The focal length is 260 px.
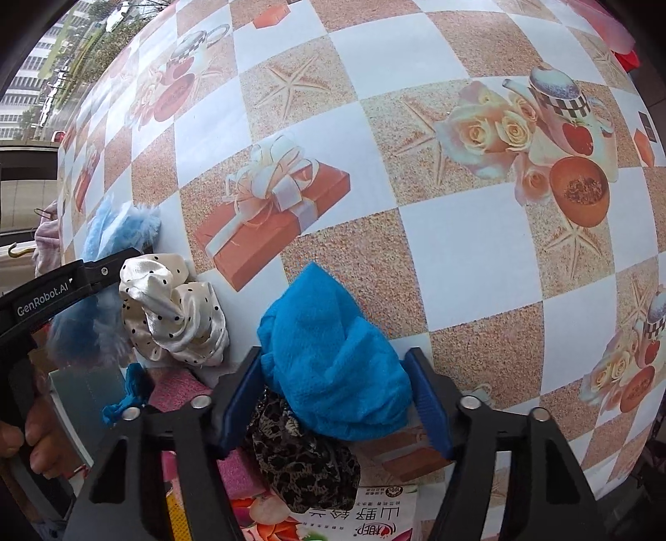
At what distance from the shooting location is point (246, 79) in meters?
0.122

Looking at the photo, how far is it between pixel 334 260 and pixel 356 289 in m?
0.018

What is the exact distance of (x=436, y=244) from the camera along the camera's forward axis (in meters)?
0.114

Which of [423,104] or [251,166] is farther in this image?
[251,166]

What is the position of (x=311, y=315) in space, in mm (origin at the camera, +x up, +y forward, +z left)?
(-10, 83, 8)

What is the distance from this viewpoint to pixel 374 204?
119 mm

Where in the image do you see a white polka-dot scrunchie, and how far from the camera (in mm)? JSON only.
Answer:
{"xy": [175, 308], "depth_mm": 108}

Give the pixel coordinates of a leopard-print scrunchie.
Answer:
(304,458)

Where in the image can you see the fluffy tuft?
[113,225]

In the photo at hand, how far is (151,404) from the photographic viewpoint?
139mm

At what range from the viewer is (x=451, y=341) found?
119 mm

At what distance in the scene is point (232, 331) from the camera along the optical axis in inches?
5.99

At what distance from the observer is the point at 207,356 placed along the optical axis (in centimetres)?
13.9

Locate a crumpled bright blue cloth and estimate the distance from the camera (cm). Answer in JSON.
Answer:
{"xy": [333, 358], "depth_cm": 8.0}

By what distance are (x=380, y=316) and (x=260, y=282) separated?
0.069m

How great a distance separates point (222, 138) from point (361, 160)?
9.3cm

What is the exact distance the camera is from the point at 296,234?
13.1 centimetres

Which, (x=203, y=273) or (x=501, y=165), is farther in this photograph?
(x=203, y=273)

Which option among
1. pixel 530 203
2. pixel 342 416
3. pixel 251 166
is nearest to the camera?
pixel 342 416

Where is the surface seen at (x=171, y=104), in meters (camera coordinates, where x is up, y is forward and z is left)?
(0.148, 0.140, 0.135)

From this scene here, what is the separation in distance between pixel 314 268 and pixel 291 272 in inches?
1.61
